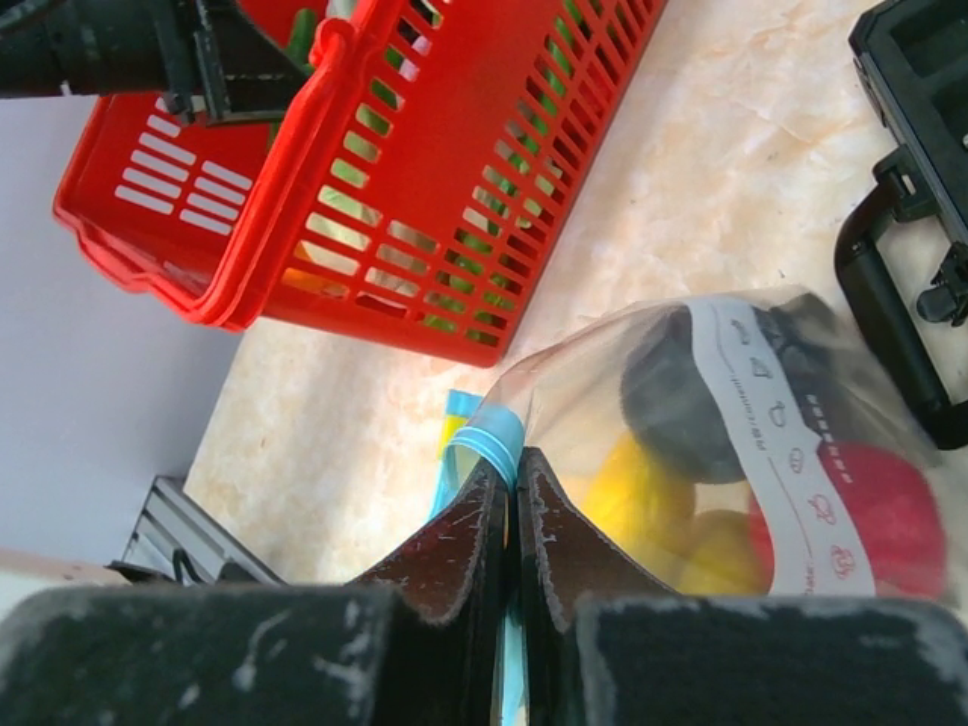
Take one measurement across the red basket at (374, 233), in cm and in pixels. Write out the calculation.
True span ≈ 39.7 cm
Edges: (62, 183), (581, 183)
Apparent span = 581 - 62 = 519 px
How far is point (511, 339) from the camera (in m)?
0.511
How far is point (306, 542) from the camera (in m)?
0.593
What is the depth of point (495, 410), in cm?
13.3
